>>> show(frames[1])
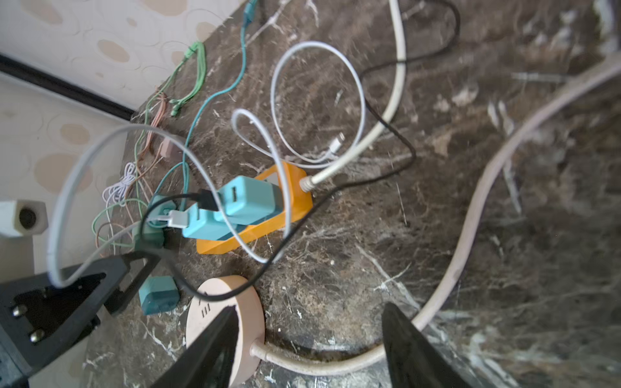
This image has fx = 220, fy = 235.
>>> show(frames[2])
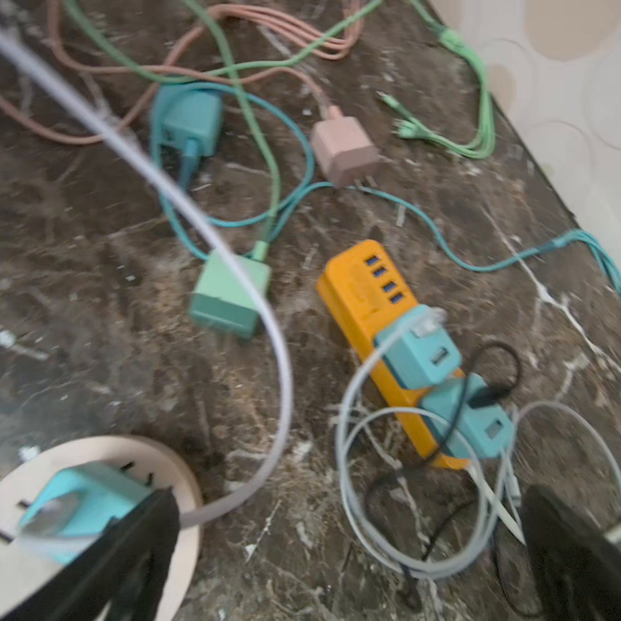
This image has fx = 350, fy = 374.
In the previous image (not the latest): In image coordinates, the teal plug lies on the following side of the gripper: left.
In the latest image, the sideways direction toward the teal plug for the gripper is right.
